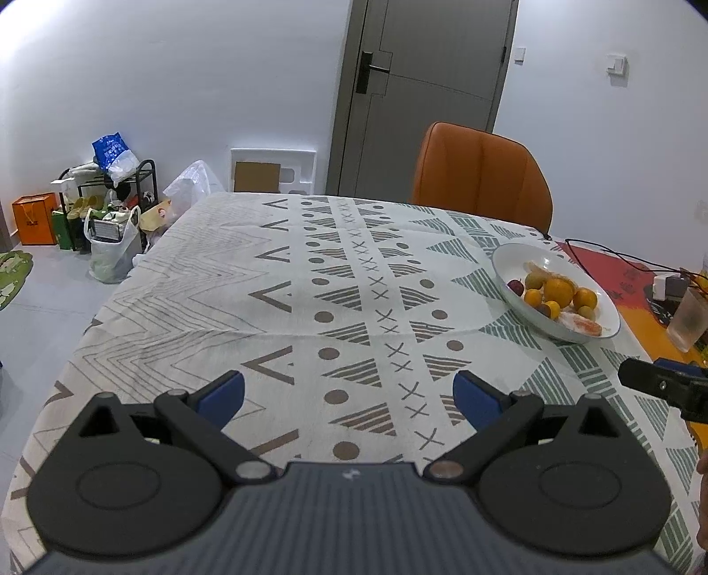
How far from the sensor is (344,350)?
0.29 metres

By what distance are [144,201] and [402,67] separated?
156.9 centimetres

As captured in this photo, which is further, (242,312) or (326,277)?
(326,277)

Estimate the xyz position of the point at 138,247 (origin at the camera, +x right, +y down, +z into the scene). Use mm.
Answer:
(-1104, -249, 1444)

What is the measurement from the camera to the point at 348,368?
0.27 m

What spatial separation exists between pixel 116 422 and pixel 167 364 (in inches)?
7.80

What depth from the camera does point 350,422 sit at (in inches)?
9.05

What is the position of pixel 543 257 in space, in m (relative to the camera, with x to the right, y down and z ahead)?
(0.300, -0.059, 0.446)

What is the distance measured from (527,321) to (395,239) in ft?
0.71

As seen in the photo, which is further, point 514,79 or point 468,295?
point 514,79

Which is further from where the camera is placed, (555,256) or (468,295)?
(555,256)

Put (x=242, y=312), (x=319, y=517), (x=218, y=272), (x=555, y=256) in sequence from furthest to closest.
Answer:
(x=555, y=256) → (x=218, y=272) → (x=242, y=312) → (x=319, y=517)

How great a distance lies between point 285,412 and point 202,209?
0.39 m

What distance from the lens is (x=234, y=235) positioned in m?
0.42

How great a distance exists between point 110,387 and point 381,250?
0.35 metres

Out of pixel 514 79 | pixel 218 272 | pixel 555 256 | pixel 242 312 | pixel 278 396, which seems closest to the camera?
pixel 278 396

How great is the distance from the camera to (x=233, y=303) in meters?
0.31

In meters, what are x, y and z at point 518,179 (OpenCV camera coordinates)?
(0.500, -0.345, 0.846)

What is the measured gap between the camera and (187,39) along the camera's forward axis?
44.82 inches

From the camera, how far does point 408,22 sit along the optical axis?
122.5 centimetres

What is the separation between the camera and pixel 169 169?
1559 mm

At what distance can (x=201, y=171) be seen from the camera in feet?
4.75

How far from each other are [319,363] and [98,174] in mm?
1908
